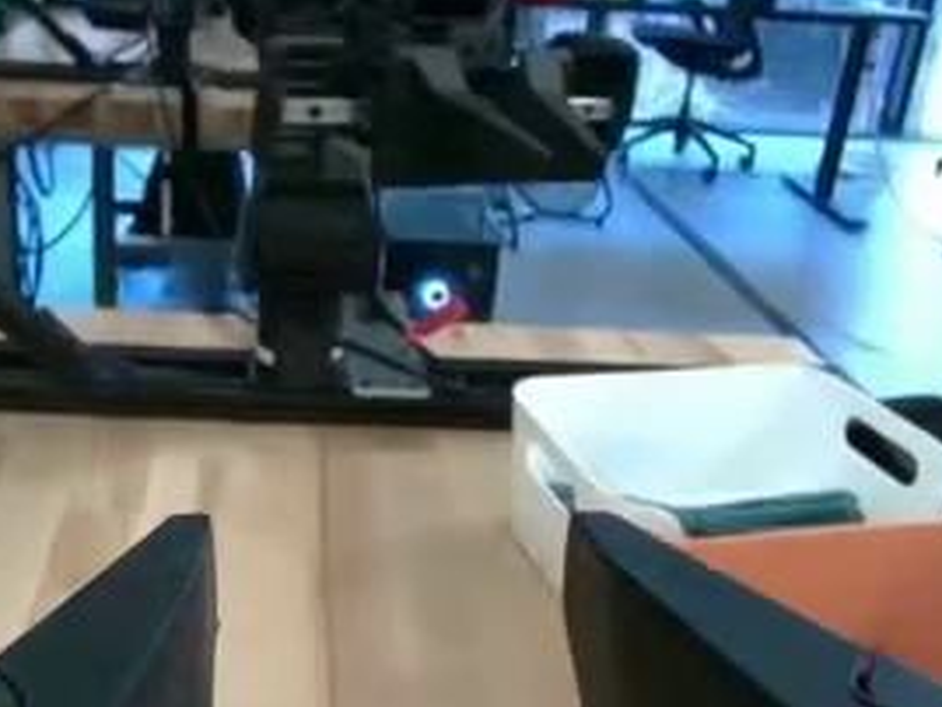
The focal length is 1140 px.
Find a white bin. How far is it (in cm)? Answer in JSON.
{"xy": [723, 435], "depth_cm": 65.0}
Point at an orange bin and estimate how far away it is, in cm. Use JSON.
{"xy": [926, 593], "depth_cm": 49.5}
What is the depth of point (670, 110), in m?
4.958
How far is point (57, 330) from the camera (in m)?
0.704
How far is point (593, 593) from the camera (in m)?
0.099
